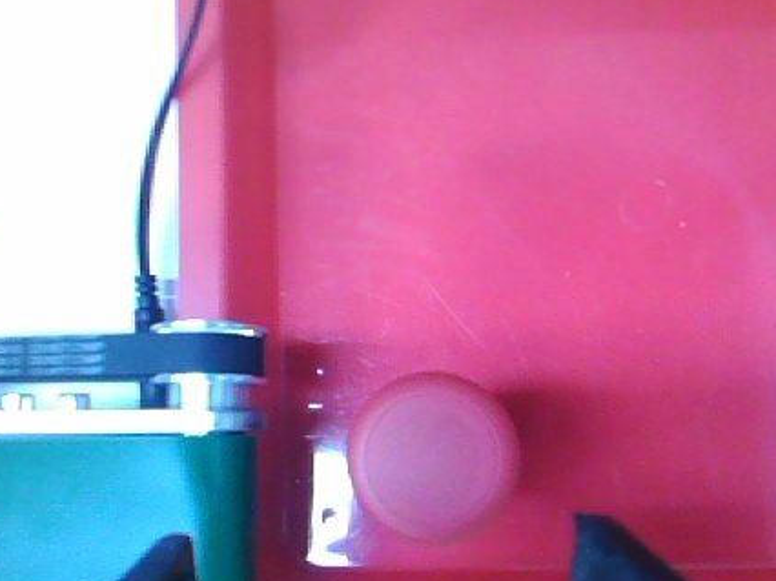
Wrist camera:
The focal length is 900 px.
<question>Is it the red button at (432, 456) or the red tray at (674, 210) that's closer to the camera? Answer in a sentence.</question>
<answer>In the comparison between the red button at (432, 456) and the red tray at (674, 210), the closer to the camera is the red button.</answer>
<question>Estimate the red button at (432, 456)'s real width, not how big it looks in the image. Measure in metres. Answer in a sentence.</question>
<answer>Width-wise, the red button at (432, 456) comes in at 0.036 metres.</answer>
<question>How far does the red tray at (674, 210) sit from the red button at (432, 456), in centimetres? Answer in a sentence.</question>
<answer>In the real scene, the red button at (432, 456) and the red tray at (674, 210) are separated by 12.9 centimetres, point to point.</answer>
